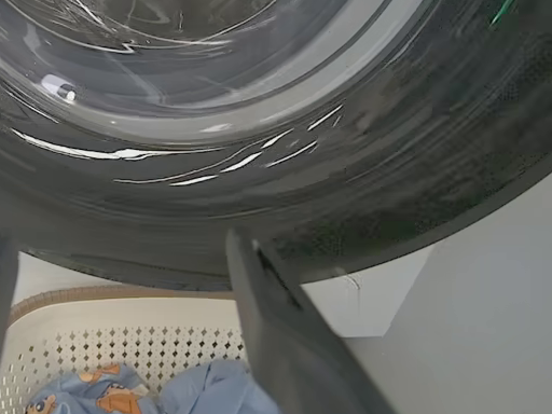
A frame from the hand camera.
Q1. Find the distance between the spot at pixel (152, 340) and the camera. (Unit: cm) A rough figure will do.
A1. About 51 cm from the camera.

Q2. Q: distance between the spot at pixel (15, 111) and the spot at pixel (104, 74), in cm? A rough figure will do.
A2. Around 7 cm.

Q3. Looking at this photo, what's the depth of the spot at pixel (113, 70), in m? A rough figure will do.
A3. 0.37 m or so.

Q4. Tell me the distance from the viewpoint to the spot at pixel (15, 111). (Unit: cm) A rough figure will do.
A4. Roughly 33 cm.

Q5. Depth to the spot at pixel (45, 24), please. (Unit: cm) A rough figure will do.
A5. Maybe 34 cm.

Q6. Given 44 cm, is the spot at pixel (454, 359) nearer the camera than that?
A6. No

